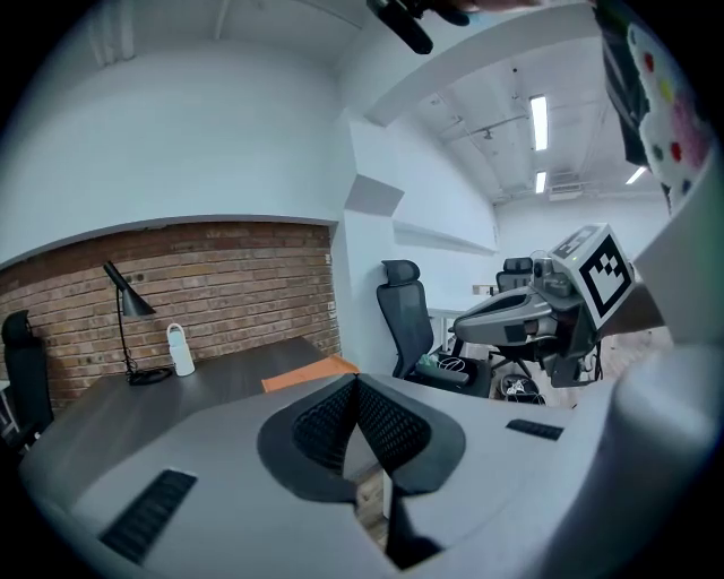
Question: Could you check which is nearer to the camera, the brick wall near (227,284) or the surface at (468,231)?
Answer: The brick wall near (227,284)

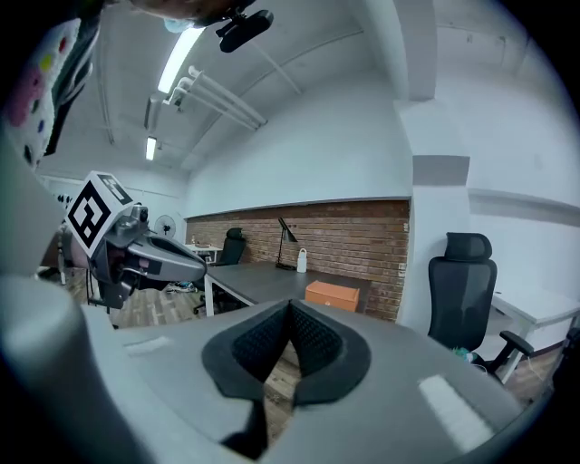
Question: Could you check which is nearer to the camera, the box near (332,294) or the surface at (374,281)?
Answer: The box near (332,294)

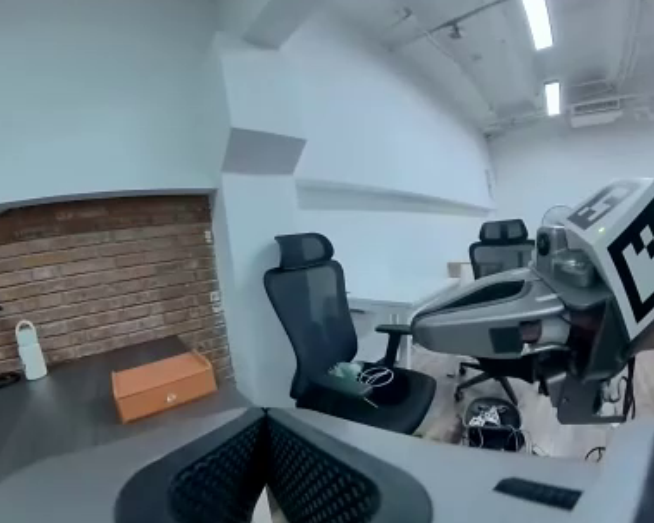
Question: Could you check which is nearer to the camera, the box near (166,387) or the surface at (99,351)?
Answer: The box near (166,387)

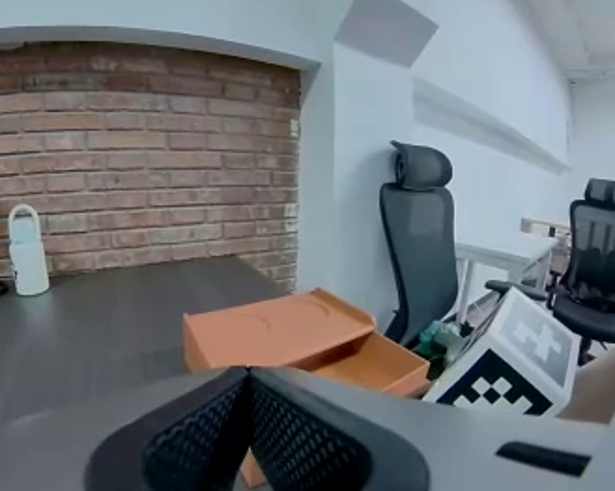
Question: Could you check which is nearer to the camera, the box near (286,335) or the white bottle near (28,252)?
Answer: The box

